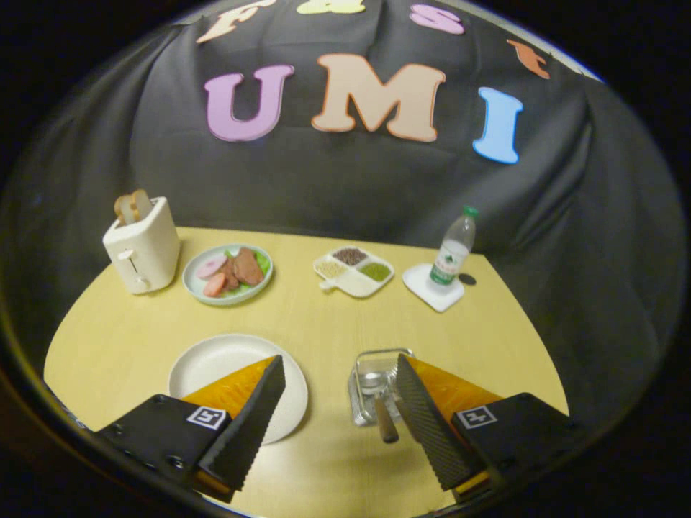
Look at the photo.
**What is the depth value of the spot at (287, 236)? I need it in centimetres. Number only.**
69.5

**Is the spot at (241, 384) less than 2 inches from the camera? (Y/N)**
N

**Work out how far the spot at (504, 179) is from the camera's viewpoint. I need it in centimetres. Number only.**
61.7

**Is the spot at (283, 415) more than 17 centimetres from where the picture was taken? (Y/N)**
Y

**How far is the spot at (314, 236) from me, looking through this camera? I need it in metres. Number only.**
0.773

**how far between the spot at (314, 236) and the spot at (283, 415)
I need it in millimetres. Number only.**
626

